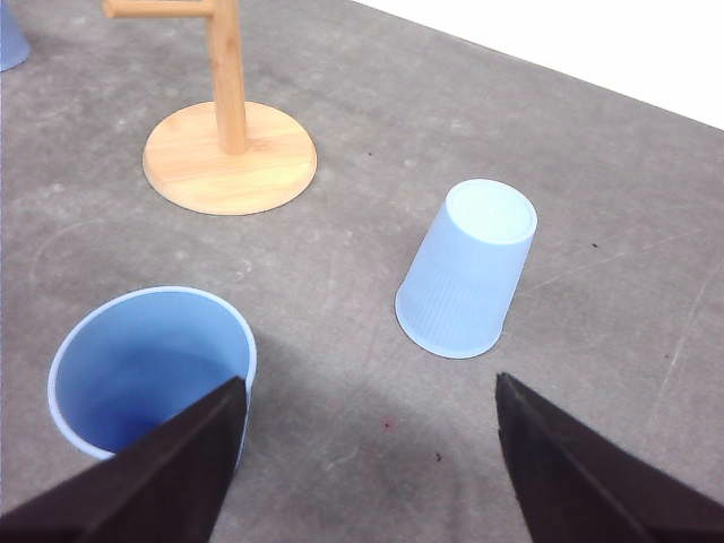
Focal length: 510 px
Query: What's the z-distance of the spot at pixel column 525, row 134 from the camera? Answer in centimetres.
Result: 55.3
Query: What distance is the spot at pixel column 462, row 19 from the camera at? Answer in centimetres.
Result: 66.5
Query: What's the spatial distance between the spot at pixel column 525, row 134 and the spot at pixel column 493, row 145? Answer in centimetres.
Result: 4.6
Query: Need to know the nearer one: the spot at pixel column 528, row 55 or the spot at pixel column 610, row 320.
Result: spot at pixel column 610, row 320
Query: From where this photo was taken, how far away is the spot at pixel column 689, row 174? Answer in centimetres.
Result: 54.4
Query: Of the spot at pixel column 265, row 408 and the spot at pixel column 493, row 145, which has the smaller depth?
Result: spot at pixel column 265, row 408
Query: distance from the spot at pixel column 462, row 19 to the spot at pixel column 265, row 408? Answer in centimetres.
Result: 56.5
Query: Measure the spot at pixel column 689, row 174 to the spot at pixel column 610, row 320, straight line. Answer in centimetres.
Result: 24.8
